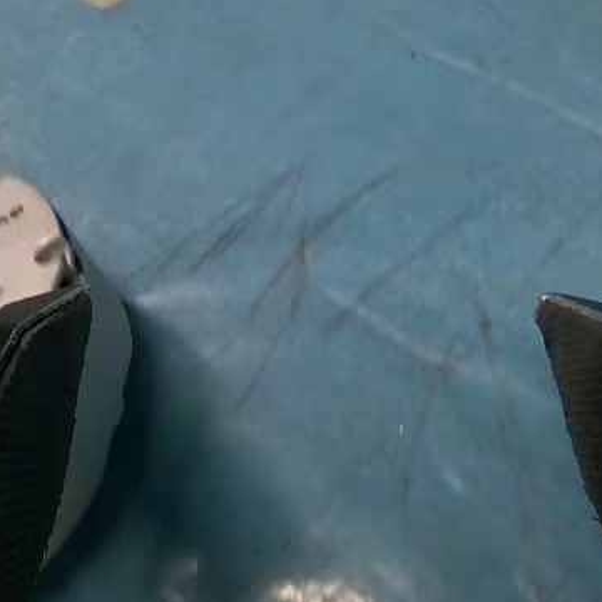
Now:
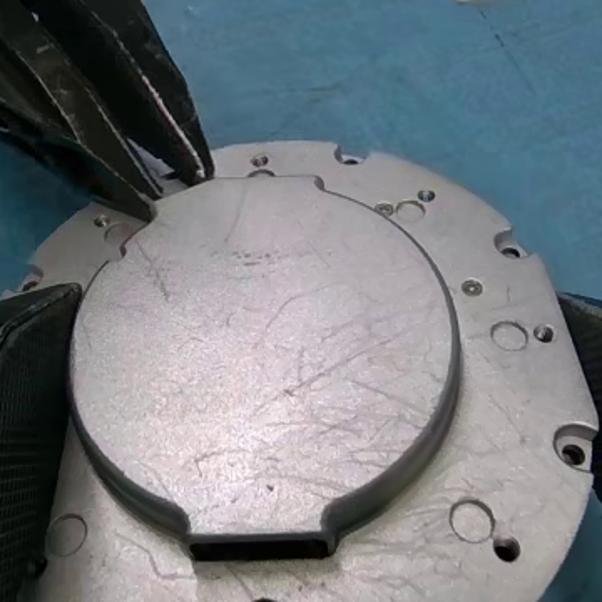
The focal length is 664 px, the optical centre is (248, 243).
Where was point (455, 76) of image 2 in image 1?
[101, 73]
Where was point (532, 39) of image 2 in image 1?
[164, 15]
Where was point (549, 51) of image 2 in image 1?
[177, 19]
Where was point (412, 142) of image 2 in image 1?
[66, 146]
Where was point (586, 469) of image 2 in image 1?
moved
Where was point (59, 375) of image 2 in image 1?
out of view
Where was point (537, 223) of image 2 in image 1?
[170, 169]
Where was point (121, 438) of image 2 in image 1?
out of view
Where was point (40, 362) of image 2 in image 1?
on the gripper
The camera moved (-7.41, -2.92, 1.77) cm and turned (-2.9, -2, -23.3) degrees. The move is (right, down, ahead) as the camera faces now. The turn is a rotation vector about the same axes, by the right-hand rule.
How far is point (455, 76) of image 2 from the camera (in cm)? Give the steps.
Match in image 1: (101, 73)
Lens distortion: small
With the camera's turn undone = (101, 73) rotated by (2.9, 2, 23.3) degrees = (209, -2)
Parallax in x = 209 - 455 = -246 px
Pixels from centre = 209 - 248 = -39 px
Depth = (focal length * move right - pixels from centre * move ahead) / parallax = (664 * (-7.41) - (-39) * 1.77) / (-246) = (-4920.24 - (-69.03)) / (-246) = -4851.21 / (-246) = 19.7 cm
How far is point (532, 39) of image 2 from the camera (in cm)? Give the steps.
Match in image 1: (164, 15)
Lens distortion: small
With the camera's turn undone = (164, 15) rotated by (2.9, 2, 23.3) degrees = (291, -32)
Parallax in x = 291 - 532 = -241 px
Pixels from centre = 291 - 248 = 43 px
Depth = (focal length * move right - pixels from centre * move ahead) / parallax = (664 * (-7.41) - 43 * 1.77) / (-241) = (-4920.24 - 76.11) / (-241) = -4996.35 / (-241) = 20.7 cm
